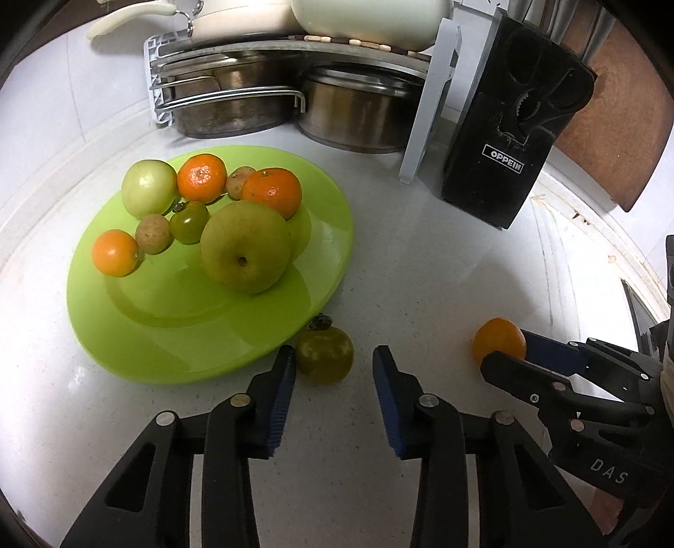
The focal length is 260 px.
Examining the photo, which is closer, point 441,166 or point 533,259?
point 533,259

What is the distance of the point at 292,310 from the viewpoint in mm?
128

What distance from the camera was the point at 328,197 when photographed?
0.601ft

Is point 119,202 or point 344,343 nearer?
point 344,343

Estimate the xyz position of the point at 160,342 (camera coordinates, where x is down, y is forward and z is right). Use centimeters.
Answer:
(2.9, 11.1, -9.1)

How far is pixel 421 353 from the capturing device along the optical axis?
14.2 centimetres

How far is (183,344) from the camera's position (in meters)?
0.112

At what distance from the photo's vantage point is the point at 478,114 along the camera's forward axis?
0.538 ft

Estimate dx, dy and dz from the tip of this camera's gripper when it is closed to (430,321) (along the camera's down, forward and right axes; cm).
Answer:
(-1.3, 2.4, 6.1)

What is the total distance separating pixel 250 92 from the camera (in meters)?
0.210

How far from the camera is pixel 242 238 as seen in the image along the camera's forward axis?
0.114 m

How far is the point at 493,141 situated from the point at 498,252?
103 millimetres

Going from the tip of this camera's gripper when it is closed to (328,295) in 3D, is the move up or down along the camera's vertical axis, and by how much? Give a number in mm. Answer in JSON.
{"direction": "up", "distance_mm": 30}

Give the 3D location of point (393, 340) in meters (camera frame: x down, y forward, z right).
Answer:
(0.031, 0.145, 0.034)

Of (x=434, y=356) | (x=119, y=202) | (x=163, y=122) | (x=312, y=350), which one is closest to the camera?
(x=312, y=350)

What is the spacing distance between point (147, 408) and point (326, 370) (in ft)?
0.333

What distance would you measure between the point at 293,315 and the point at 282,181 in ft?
0.298

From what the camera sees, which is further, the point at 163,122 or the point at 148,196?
the point at 163,122

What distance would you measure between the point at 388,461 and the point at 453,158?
24.7 centimetres

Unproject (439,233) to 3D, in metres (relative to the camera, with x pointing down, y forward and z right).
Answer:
(-0.045, 0.205, 0.089)

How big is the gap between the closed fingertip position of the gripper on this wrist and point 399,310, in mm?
52

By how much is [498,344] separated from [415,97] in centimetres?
24.5

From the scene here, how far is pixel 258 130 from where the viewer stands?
28.3 centimetres

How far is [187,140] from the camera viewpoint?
0.887 ft

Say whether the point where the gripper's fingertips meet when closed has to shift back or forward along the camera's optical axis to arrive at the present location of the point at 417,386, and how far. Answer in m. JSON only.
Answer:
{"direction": "back", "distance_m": 0.045}

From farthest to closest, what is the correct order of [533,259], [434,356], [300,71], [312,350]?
[300,71], [533,259], [434,356], [312,350]

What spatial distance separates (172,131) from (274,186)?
308 millimetres
